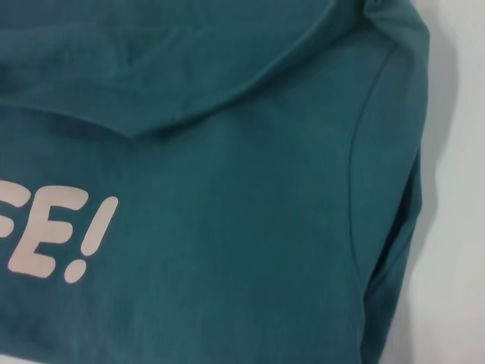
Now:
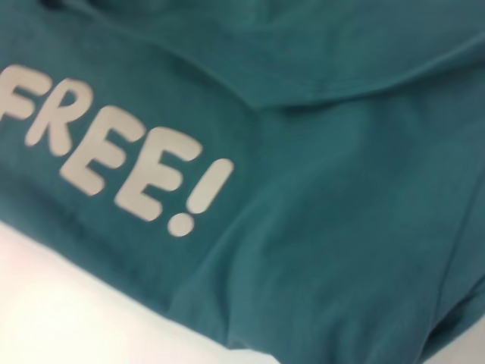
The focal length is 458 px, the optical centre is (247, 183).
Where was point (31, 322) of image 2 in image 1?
out of view
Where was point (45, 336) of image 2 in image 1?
out of view
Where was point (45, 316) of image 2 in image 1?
out of view
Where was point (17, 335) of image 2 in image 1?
out of view
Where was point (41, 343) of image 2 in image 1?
out of view
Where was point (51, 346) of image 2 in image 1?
out of view
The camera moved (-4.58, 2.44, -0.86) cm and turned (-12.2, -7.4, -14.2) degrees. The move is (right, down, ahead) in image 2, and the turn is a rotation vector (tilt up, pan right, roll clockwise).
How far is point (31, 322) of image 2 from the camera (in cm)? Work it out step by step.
In image 1: out of view, so can't triangulate
Depth by eye: about 25.6 cm
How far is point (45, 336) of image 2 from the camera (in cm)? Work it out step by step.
In image 1: out of view, so can't triangulate
Depth by eye: about 25.2 cm
